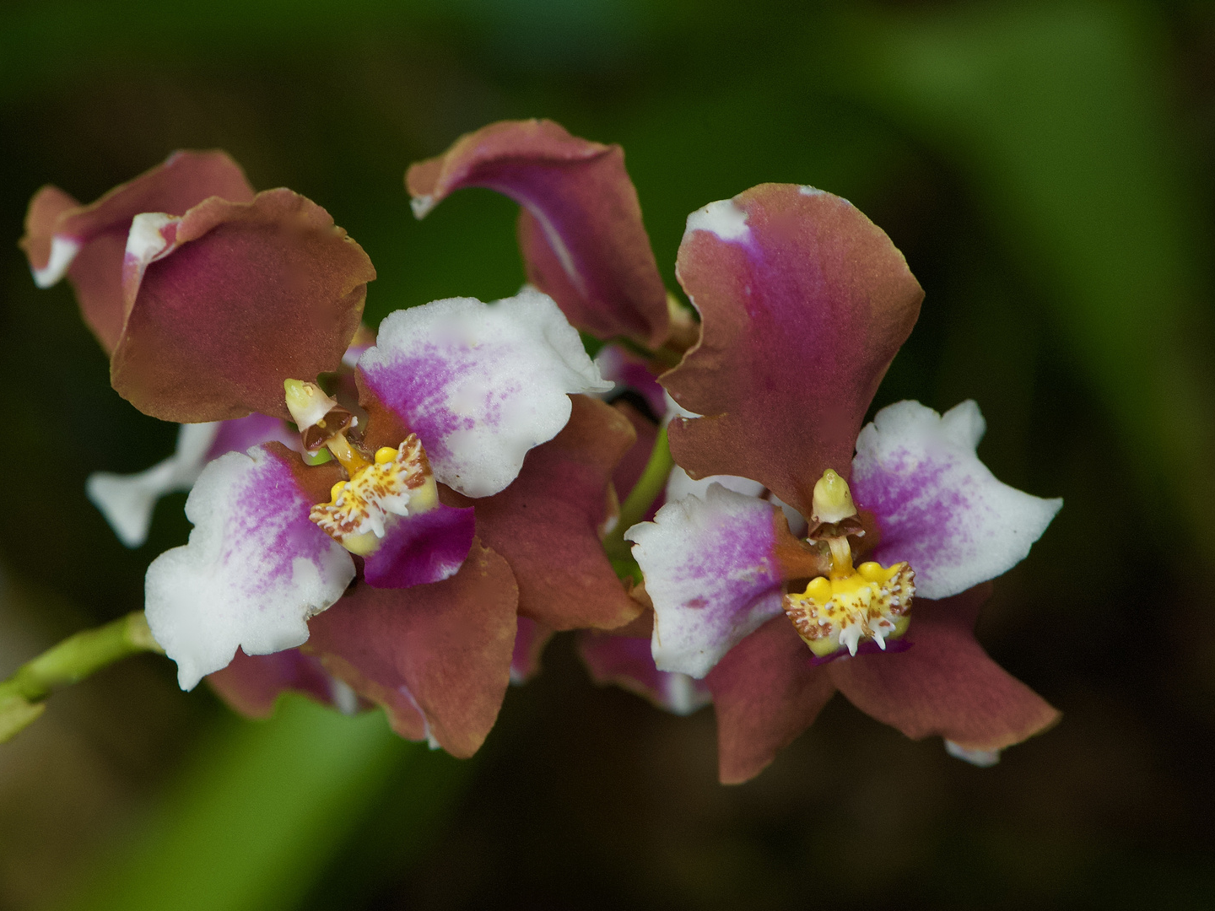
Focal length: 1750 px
Prompt: Between the point at (153, 363) and the orchid flower @ (366, 487), how far is it? No need to be exact.
Response: 1 centimeter

Prompt: Between the point at (994, 503) and the orchid inflorescence @ (545, 448), how far is it? No need to be exact.
Response: 2 centimeters

Prompt: How far from the camera would you say the orchid flower @ (366, 487) is? No need to be exact.
Response: 7 centimeters

Prompt: What's the camera depth reading for the orchid inflorescence @ (545, 448)? No need to be exact.
Response: 8 centimeters

Prompt: What distance is the point at (516, 164) from the camera at? No need to be exact.
Response: 8 centimeters

Prompt: At what distance from the camera does the point at (374, 454) appear? No need to be exact.
Response: 7 centimeters

Prompt: Report the depth value at the point at (994, 503). No need to be exact.
Response: 8 centimeters

Prompt: Is the point at (153, 363) out past 4.6 centimeters from the camera? (yes/no)
Response: Yes

